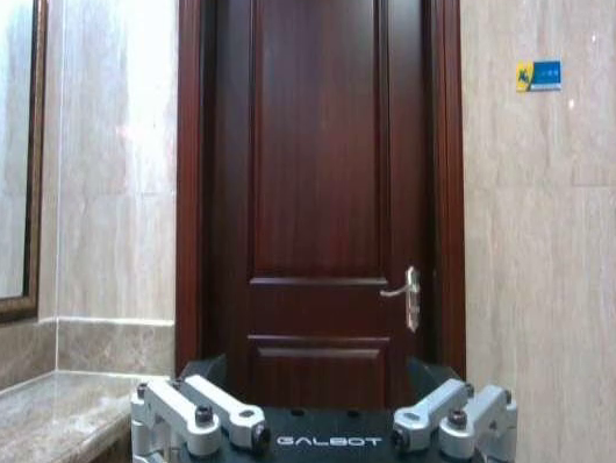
Distance between the point at (387, 91) and the point at (91, 254) please
Answer in centimetres. Leave out the unit.
Answer: 98.2
What's the camera depth reading for the point at (59, 116) (centimetres)? Leave out the unit.
Answer: 115.7
In this picture, how far from the camera is the point at (416, 94) (centimetres)? Leave out the unit.
Answer: 117.6
Looking at this photo, what's the depth of the point at (484, 97) (centimetres)? Leave out the unit.
Answer: 107.4
Camera-to-point at (91, 254) range (centimetres)? Leave out the unit.
Answer: 110.4
What's the camera's distance to the point at (258, 65) (centimetres)? Leave out the unit.
Answer: 121.3
Find the depth of the point at (114, 244). Answer in centimetres. Leave out the unit.
Answer: 110.3
